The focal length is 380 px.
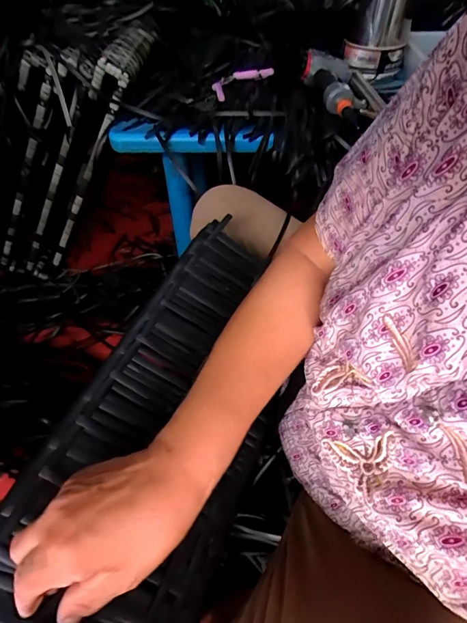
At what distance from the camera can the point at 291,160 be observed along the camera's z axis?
731 mm

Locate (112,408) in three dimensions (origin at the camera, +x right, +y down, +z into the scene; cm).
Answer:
(-11.2, 9.1, 35.6)

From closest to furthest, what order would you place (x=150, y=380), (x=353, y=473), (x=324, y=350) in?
(x=353, y=473) < (x=324, y=350) < (x=150, y=380)

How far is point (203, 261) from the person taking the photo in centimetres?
48.6

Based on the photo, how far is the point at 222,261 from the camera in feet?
1.65

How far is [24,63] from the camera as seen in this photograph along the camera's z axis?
740mm

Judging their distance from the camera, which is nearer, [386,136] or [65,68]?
[386,136]

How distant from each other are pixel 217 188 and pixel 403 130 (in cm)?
45.0

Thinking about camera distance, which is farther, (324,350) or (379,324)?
(324,350)

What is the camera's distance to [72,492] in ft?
0.80

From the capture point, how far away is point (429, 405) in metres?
0.22

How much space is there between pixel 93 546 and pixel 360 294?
0.22 m

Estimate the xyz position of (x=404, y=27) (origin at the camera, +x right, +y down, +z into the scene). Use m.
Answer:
(0.399, -0.661, 0.892)

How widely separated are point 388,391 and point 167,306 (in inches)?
10.18

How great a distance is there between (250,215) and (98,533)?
1.598ft

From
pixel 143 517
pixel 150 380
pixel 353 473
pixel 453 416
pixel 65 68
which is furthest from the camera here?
pixel 65 68

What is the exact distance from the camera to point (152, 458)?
260mm

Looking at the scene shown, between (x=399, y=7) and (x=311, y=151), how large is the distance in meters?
0.46

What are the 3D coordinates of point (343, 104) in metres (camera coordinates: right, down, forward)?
(0.210, -0.395, 0.732)

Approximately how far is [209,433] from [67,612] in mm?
141

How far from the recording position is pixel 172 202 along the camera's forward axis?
3.115ft

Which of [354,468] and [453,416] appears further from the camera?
[354,468]

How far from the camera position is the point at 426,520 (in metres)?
0.23
